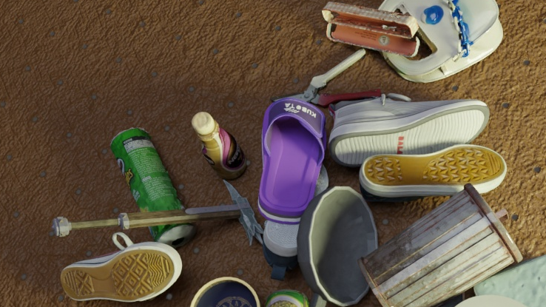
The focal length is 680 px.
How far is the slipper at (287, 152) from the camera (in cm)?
106.4
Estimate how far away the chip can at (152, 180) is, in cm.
116.0
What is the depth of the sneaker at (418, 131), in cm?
110.6
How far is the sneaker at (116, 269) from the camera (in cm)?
110.6
